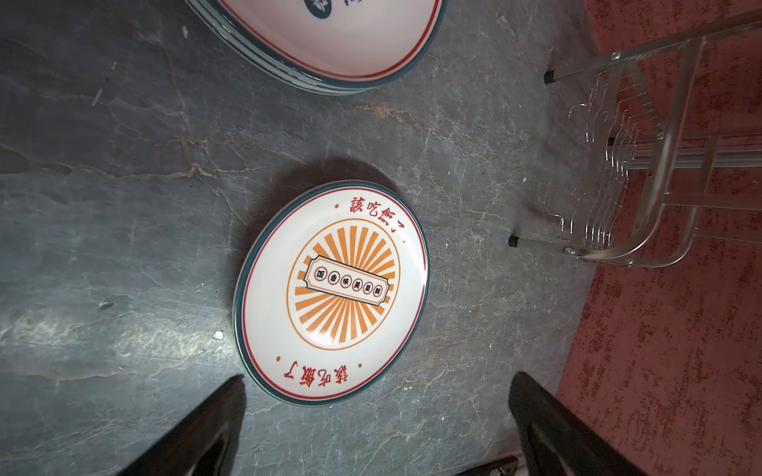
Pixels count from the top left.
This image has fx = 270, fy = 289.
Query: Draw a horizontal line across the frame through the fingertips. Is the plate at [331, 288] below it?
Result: no
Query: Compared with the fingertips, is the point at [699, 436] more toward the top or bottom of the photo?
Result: bottom
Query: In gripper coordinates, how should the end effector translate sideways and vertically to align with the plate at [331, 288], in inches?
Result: left: 1.6 inches / down: 2.1 inches
